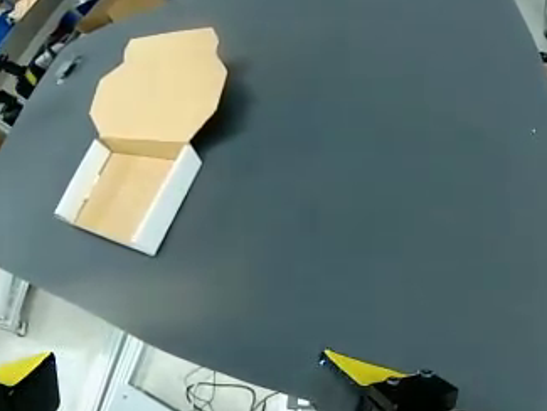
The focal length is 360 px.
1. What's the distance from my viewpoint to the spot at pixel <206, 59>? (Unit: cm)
Approx. 45.3 centimetres
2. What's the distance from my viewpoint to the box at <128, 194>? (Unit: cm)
Approx. 48.4 centimetres
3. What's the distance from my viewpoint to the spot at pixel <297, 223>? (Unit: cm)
Approx. 37.9 centimetres
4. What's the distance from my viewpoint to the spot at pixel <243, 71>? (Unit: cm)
Approx. 52.1 centimetres
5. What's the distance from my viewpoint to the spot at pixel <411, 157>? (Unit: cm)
Approx. 36.9 centimetres
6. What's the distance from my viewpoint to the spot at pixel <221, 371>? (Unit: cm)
Approx. 32.9 centimetres
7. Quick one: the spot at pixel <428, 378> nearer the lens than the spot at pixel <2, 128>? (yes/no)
Yes
